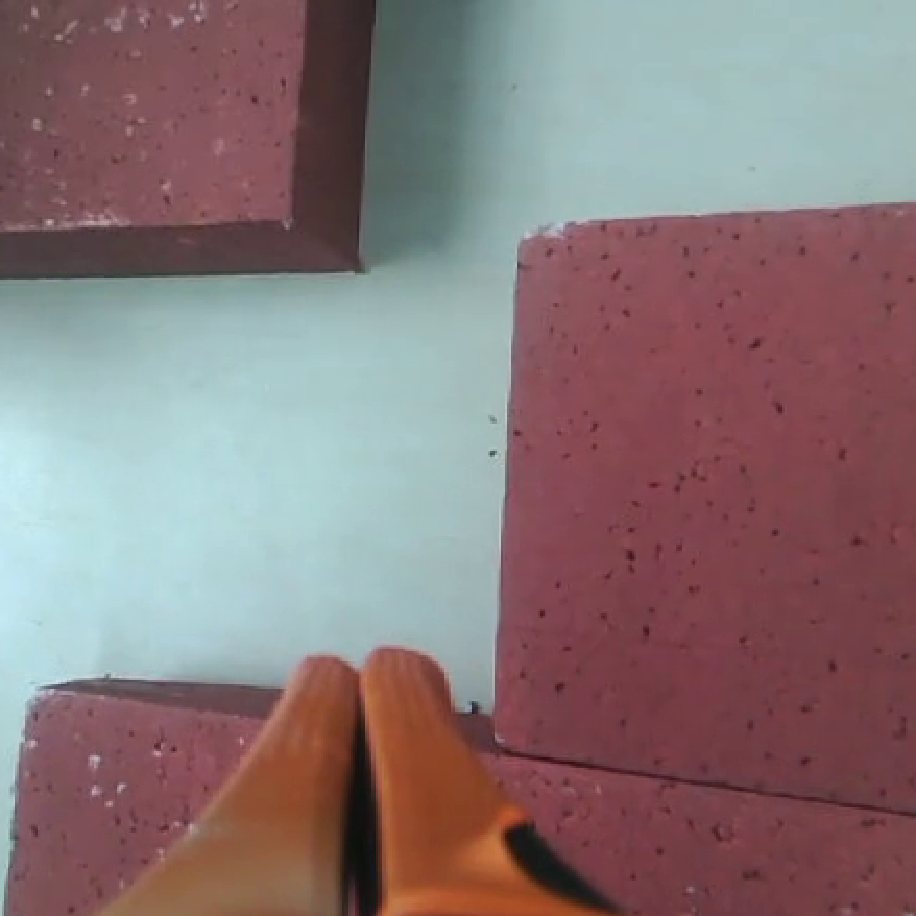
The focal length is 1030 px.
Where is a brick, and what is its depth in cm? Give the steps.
Position in the image: (773, 541)
Opposite edges: (767, 213), (767, 789)
Apparent size = 789 - 213 = 576 px
Real size ≈ 11.7 cm
Distance from the camera = focal length × real size / apparent size = 1030 × 11.7 / 576 = 20.9 cm
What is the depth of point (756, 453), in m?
0.212
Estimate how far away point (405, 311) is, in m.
0.297
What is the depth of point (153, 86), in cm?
28.3
